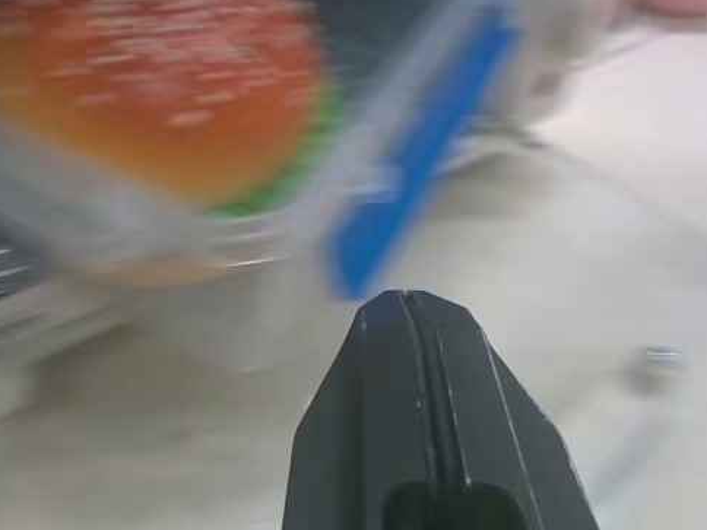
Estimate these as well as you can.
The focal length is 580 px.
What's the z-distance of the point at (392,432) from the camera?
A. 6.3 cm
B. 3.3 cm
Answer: A
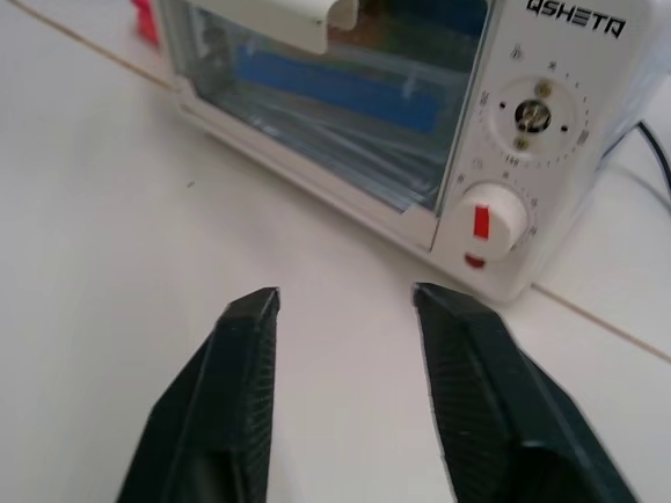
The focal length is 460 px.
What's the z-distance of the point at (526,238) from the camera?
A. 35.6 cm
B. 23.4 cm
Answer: B
